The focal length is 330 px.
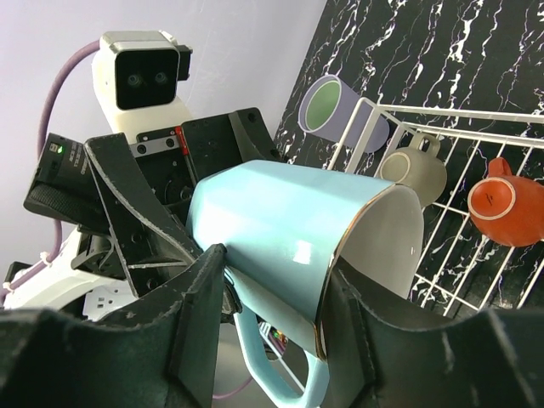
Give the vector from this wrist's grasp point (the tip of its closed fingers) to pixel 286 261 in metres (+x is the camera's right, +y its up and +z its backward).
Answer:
(0.006, 0.000, 0.026)

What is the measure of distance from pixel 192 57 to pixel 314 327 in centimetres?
71.1

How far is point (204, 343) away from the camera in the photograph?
0.102m

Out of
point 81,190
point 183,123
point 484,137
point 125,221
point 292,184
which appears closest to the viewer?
point 292,184

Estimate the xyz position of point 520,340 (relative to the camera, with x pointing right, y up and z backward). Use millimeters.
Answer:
(24, -13, -32)

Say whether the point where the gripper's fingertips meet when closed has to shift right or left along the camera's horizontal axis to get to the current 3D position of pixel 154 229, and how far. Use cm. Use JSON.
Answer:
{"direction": "left", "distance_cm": 6.0}

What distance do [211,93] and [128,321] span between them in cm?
73.7

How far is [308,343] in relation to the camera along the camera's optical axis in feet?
0.408

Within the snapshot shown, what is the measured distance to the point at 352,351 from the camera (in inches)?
3.30

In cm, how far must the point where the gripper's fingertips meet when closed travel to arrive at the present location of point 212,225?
3.1

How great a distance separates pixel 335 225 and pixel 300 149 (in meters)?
0.604

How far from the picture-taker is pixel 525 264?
33.6 centimetres

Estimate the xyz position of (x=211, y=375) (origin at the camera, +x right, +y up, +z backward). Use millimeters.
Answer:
(-22, -57, -113)

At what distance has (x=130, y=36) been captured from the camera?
0.657 ft

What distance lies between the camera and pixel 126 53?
192 mm

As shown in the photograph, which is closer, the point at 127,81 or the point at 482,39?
the point at 127,81

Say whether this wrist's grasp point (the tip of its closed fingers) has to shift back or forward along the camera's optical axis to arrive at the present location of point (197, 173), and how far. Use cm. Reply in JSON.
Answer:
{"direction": "forward", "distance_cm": 7.7}

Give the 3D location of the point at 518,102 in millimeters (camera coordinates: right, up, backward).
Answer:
(280, 121, -378)

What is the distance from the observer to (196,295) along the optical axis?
91mm

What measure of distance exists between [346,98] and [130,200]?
13.81 inches

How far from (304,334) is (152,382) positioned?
7.1 centimetres

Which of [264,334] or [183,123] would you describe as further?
[264,334]

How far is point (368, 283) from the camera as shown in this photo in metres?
0.097

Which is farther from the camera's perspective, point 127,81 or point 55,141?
point 55,141

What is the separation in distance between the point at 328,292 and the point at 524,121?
0.274m

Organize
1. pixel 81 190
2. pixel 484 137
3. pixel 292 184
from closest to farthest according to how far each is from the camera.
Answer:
pixel 292 184 < pixel 81 190 < pixel 484 137

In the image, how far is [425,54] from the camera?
50.2 centimetres
